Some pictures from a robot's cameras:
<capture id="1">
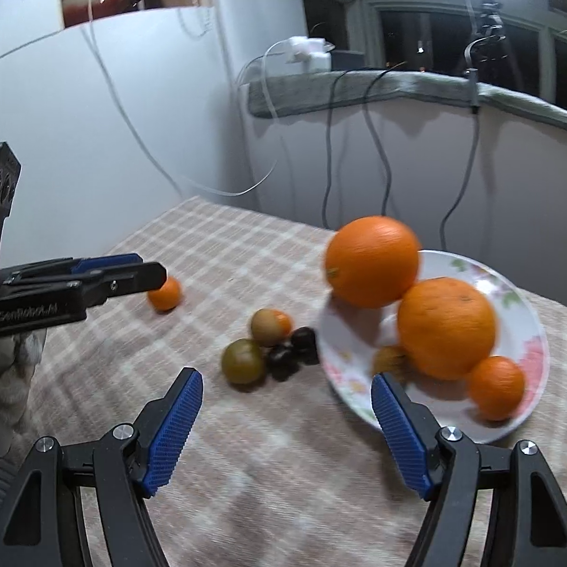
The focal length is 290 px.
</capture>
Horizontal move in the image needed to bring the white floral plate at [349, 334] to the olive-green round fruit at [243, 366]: left.
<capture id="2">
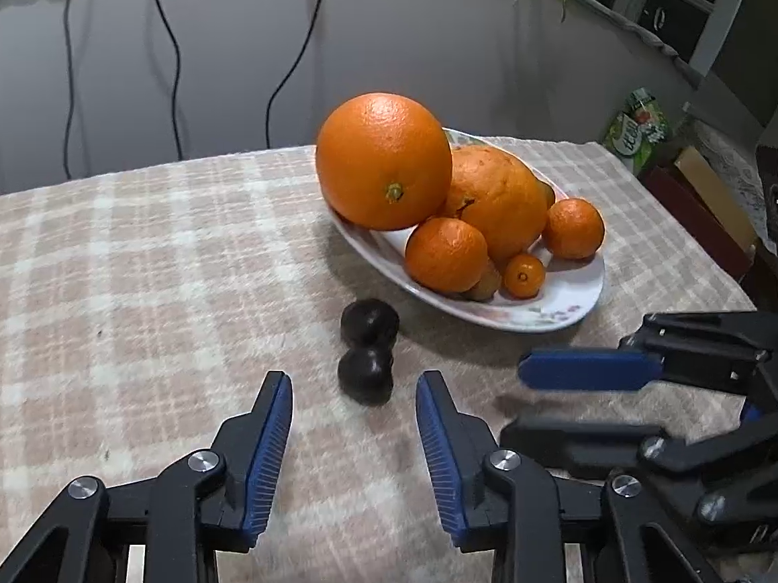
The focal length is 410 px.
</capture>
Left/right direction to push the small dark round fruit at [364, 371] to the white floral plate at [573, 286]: right.
